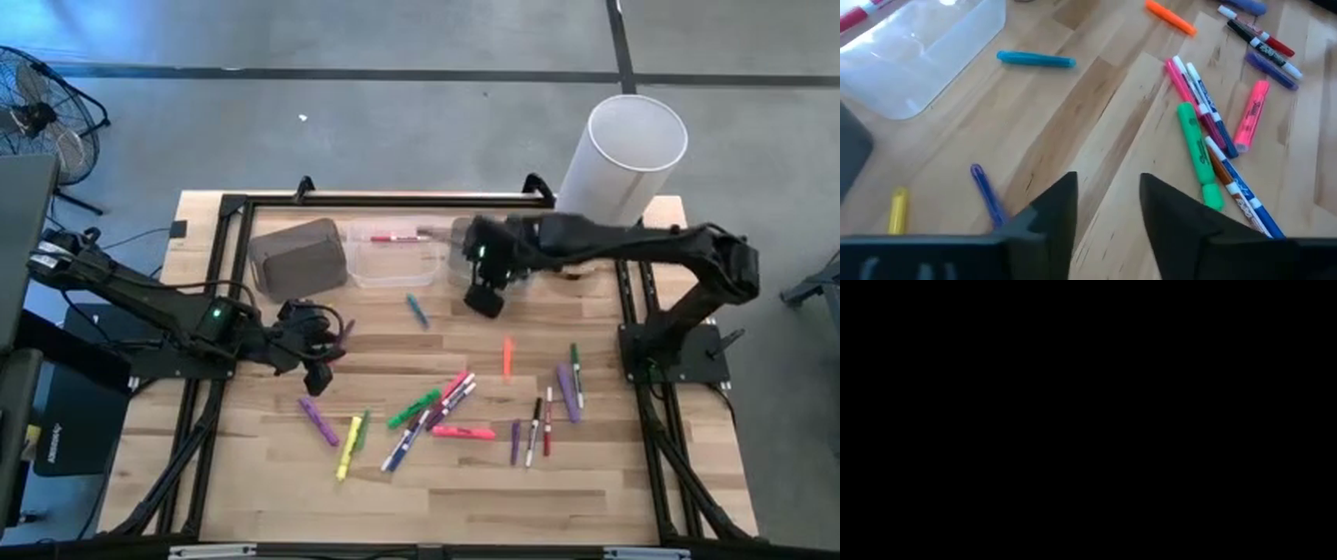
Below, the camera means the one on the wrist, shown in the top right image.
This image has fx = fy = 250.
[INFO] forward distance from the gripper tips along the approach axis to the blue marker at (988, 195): 9.2 centimetres
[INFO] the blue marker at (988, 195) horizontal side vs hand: left
